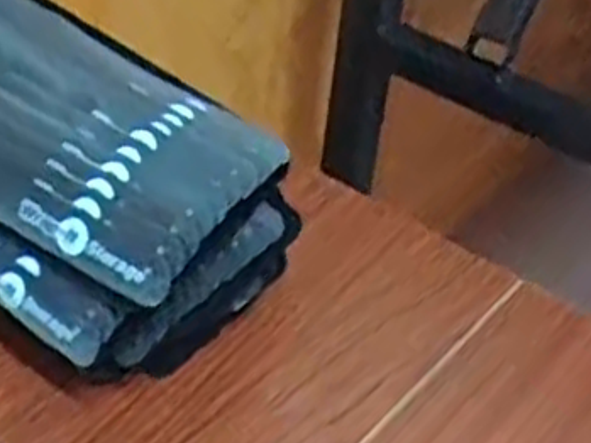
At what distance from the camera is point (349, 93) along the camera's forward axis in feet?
2.53

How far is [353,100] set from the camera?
30.44 inches

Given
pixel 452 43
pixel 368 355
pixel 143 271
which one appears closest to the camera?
pixel 143 271

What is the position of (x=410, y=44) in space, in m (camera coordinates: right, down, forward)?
(0.078, -0.120, 0.724)

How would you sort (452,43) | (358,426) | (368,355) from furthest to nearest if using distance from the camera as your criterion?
1. (452,43)
2. (368,355)
3. (358,426)

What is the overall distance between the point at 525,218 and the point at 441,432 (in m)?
0.37

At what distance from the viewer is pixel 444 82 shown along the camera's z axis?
0.72m

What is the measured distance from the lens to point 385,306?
18.95 inches

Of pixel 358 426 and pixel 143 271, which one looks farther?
pixel 358 426

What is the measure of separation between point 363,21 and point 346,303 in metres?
0.31

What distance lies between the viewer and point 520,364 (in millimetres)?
457

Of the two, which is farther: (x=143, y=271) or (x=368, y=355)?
(x=368, y=355)

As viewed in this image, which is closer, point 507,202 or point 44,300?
point 44,300

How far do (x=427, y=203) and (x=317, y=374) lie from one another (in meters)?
0.39

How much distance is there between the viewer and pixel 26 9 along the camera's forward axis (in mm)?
421

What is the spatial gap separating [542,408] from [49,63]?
0.24 meters

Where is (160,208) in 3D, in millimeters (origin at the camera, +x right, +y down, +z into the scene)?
(-47, -4, 366)

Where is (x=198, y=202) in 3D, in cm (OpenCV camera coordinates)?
(-3.3, -0.7, 36.5)

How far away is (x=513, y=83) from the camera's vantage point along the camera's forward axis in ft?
2.25

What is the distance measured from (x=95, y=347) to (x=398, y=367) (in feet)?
0.47

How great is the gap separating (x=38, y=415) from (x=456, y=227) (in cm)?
47.1

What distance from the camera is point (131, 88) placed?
1.301ft

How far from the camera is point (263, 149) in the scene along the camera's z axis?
38.4 cm
